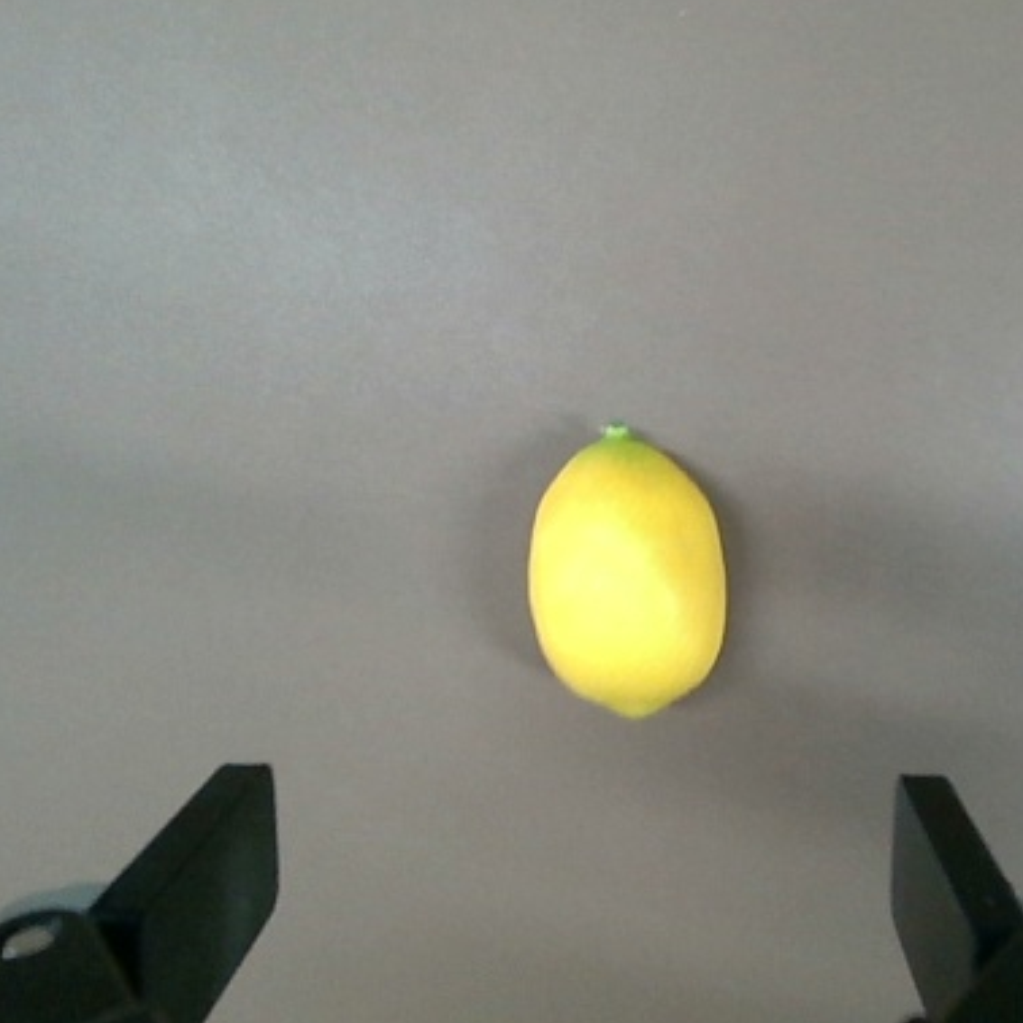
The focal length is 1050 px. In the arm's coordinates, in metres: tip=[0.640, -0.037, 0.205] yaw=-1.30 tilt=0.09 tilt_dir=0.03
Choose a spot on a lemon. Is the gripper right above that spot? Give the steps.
Lemon: at (629, 580)
Where the gripper would land: (609, 637)
Offset right in the picture ≈ 0.007 m
Offset up in the picture ≈ 0.017 m
Picture right, in the arm's axes = (cos(yaw), sin(yaw)) = (cos(-1.30), sin(-1.30)) = (0.267, -0.964)
Picture up, in the arm's axes = (-sin(yaw), cos(yaw)) = (0.964, 0.267)
Move = offset right × picture right + offset up × picture up = 0.007 × (0.267, -0.964) + 0.017 × (0.964, 0.267) = (0.018, -0.002) m
New position = tip + move = (0.640, -0.037) + (0.018, -0.002) = (0.658, -0.039) m
Length of the move = √(0.018² + (-0.002)²) = 0.018 m
Lined up (within 0.02 m)? 0.018 < 0.02, so yes
